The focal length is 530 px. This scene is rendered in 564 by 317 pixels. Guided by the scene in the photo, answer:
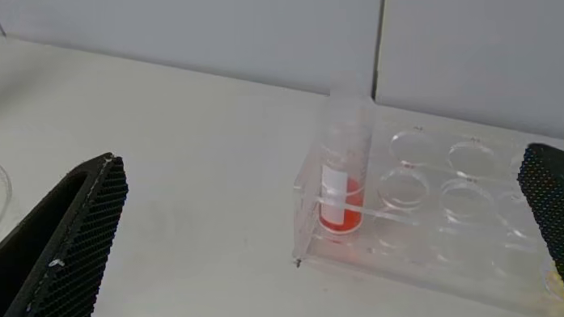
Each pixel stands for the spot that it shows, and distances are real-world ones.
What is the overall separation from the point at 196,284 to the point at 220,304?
0.077 feet

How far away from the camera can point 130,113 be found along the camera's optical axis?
0.474m

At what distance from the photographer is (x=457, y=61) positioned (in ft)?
1.388

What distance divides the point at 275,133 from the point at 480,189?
17.3 centimetres

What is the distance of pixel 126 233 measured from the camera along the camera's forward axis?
38.0 centimetres

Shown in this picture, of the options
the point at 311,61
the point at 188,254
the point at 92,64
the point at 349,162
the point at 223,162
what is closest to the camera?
the point at 349,162

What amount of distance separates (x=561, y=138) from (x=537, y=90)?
5.4 centimetres

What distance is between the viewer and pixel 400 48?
0.432 m

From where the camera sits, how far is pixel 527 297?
329 millimetres

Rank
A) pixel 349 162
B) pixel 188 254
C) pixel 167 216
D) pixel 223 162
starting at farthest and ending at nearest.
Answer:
pixel 223 162, pixel 167 216, pixel 188 254, pixel 349 162

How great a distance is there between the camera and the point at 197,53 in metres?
0.504

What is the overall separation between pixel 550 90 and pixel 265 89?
23.8cm

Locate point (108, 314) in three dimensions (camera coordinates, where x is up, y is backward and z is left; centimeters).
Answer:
(-10.1, -33.5, 11.3)

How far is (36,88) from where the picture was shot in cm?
50.5

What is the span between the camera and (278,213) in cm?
38.9

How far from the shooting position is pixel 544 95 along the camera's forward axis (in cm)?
41.8

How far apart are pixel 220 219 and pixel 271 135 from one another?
0.314 feet

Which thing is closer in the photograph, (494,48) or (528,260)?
(528,260)

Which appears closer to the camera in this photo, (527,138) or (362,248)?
(362,248)

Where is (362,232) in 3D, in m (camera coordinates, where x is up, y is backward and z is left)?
(-0.048, -0.340, -0.052)

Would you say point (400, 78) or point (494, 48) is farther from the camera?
point (400, 78)

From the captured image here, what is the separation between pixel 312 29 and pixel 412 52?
0.084m

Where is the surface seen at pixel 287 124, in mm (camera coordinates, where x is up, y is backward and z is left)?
(29, -456, -5)
